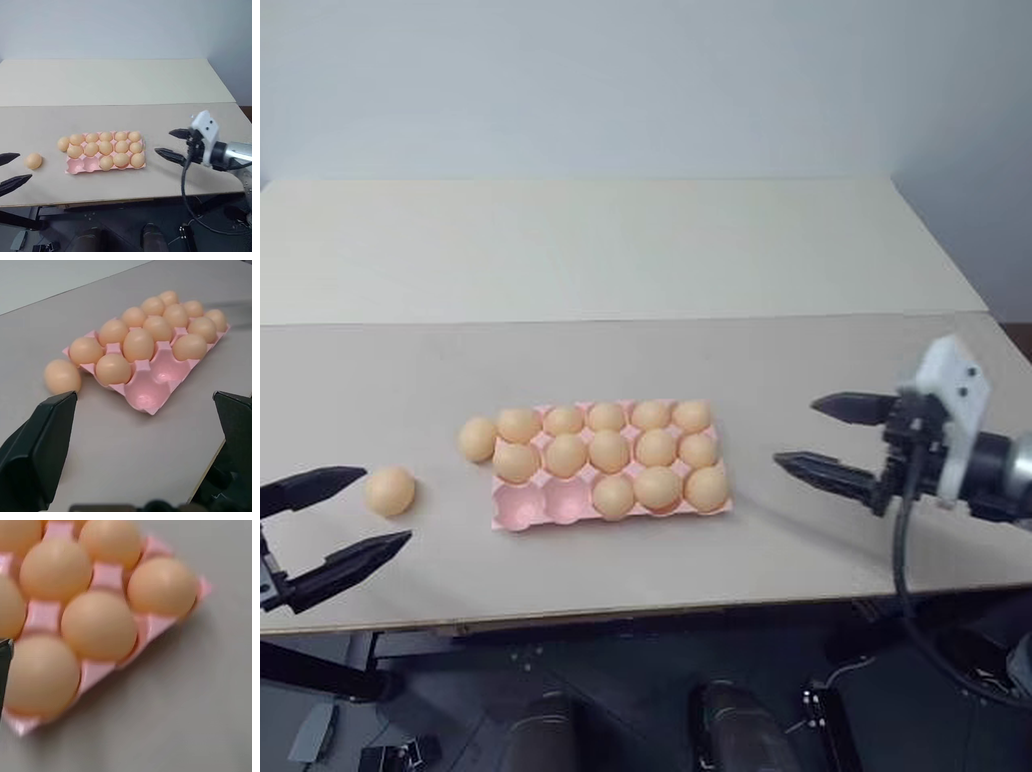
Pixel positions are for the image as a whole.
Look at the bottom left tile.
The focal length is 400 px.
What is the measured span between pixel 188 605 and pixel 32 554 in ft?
0.301

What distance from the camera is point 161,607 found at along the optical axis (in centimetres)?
21.9

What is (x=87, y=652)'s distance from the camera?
199mm

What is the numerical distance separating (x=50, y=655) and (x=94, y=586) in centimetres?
5.7

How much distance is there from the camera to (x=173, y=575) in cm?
21.9

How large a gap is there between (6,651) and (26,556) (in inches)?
6.33

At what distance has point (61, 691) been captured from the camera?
0.185m

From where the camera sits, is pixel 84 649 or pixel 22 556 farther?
pixel 22 556

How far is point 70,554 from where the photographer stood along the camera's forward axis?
0.218 metres

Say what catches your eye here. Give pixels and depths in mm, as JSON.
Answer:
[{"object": "carton", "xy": [114, 576], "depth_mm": 232}]

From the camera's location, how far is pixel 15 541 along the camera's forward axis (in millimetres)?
237

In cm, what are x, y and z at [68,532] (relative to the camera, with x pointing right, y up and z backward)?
(-3.6, 7.1, -24.7)

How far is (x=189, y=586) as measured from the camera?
22.2cm

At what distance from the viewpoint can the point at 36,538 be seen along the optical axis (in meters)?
0.246

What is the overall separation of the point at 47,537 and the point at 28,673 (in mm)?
101

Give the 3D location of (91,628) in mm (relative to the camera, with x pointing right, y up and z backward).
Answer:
(-17, 9, -197)
